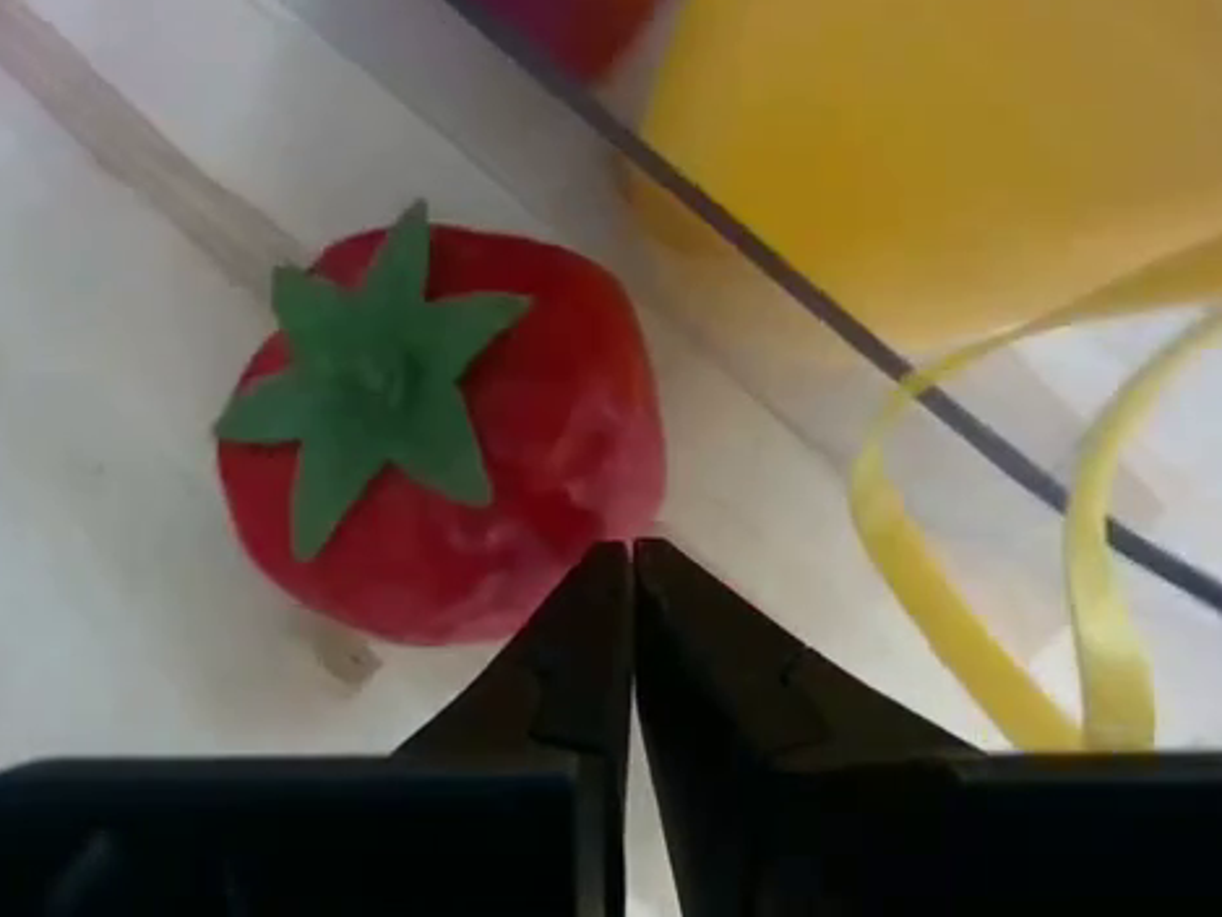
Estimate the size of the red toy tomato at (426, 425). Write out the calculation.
Physical size ≈ 6.1 cm
Edges: (252, 360), (654, 511)
Apparent size = √((654 - 252)² + (511 - 360)²) = 429 px
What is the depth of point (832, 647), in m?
0.170
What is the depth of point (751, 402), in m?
0.170
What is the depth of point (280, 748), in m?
0.165
